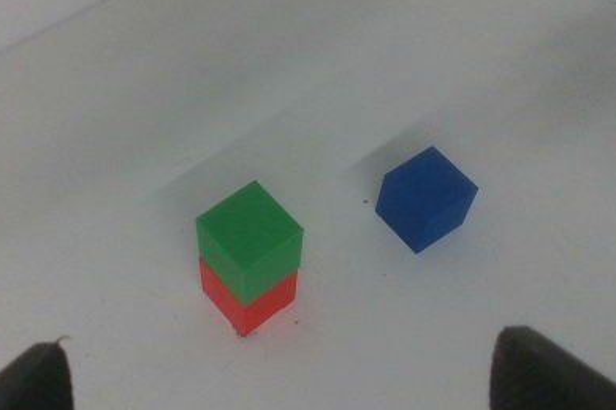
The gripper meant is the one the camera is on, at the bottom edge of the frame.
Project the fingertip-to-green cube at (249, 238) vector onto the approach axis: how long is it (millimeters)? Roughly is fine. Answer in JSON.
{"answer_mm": 316}

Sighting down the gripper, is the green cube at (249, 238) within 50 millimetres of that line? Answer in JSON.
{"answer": false}

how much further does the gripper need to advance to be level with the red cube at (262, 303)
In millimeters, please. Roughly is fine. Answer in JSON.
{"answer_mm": 343}

